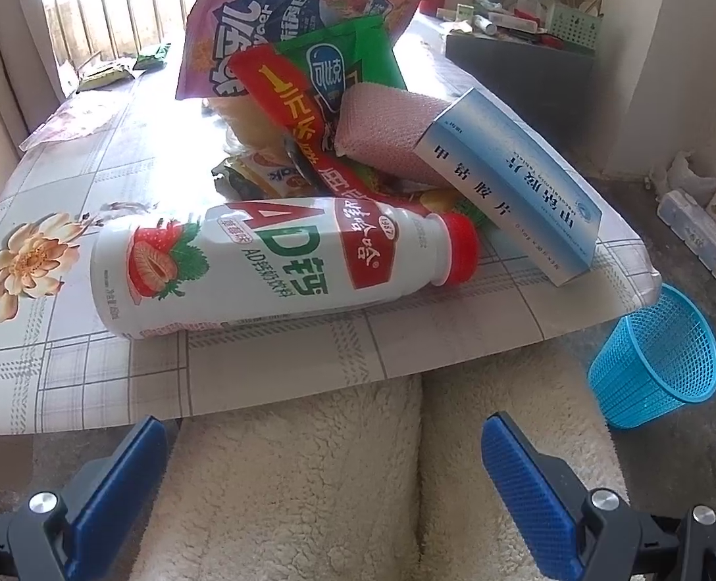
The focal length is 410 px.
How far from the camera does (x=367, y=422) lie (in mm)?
215

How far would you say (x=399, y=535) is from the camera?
205mm

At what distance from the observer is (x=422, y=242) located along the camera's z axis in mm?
202

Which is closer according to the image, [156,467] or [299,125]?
[156,467]

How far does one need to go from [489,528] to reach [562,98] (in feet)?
4.368

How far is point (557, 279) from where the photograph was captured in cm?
24.1

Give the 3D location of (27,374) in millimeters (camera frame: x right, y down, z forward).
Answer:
(-203, 50, 183)

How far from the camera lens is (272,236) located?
0.589 ft

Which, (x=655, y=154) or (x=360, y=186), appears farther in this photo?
(x=655, y=154)

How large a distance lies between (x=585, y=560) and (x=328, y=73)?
30.6 cm

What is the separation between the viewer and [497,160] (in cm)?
22.1

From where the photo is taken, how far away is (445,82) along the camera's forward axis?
1.511ft

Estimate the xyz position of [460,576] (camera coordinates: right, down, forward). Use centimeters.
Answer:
(6.0, 15.6, 17.7)

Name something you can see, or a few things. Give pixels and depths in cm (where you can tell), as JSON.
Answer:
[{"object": "blue mesh basket", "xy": [653, 358]}, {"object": "white milk bottle", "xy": [271, 266], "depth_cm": 18.0}, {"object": "low table", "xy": [60, 365], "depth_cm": 19.1}, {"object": "green snack bag", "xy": [347, 62], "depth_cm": 28.8}, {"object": "blue medicine box", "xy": [514, 187], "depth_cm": 21.8}, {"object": "pink sponge", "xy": [389, 131], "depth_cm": 25.0}]

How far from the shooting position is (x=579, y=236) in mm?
227

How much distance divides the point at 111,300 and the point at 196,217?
0.058 metres

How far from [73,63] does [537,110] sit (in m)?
2.435

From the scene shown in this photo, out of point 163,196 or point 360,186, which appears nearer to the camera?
point 360,186
